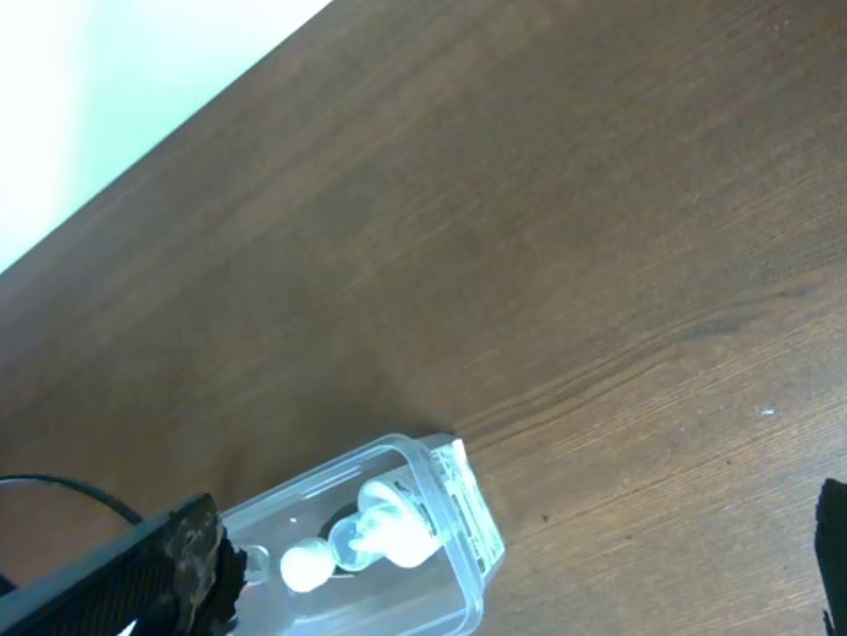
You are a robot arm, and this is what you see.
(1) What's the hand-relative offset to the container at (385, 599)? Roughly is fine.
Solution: Left: 94 millimeters, down: 343 millimeters, forward: 263 millimeters
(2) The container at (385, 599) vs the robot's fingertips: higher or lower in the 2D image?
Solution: Lower
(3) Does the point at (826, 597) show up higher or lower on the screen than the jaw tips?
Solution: Lower
